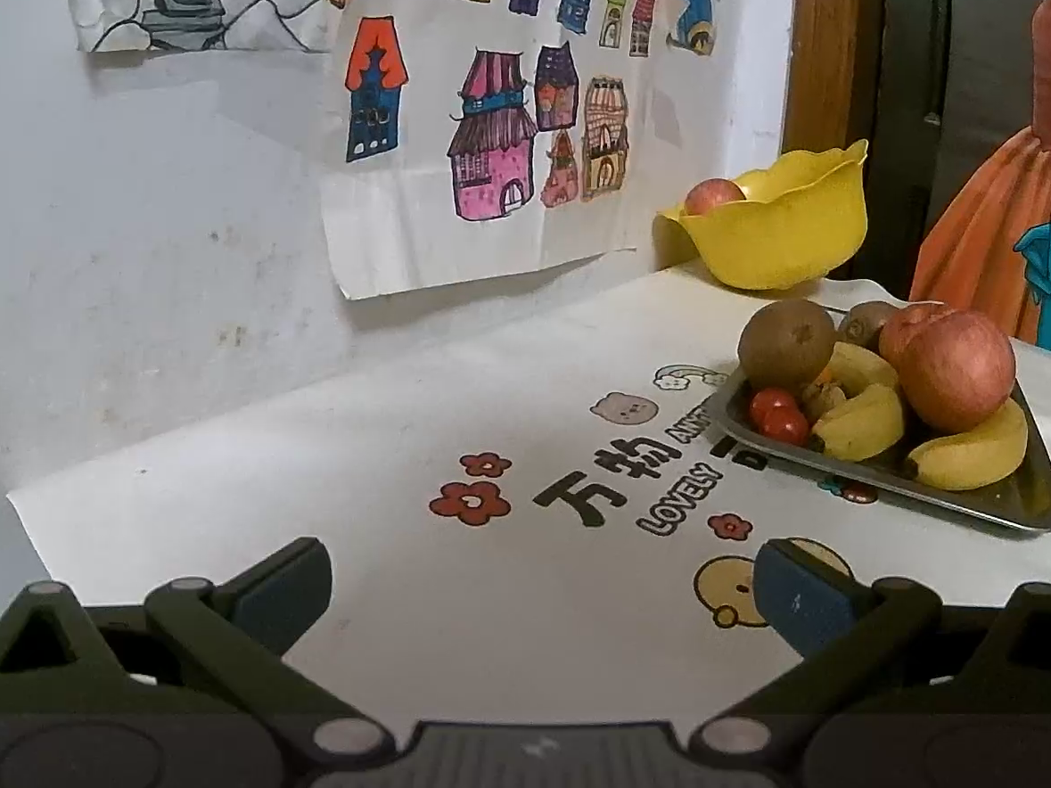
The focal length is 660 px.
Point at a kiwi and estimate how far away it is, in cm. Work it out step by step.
Location: (786, 342)
Edge pixels: (785, 389), (789, 299)
Span in pixels = √((789 − 785)² + (389 − 299)²) = 90 px
Actual span ≈ 4.8 cm
Distance = focal length × actual span / span in pixels = 660 × 4.8 / 90 = 35.2 cm
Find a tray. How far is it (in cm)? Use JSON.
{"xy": [1029, 504], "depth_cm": 27.1}
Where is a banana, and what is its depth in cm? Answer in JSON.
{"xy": [974, 459], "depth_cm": 27.9}
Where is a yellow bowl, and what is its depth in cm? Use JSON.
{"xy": [801, 222], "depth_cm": 52.4}
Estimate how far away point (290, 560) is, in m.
0.118
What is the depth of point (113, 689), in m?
0.058
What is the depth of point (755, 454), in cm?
31.8
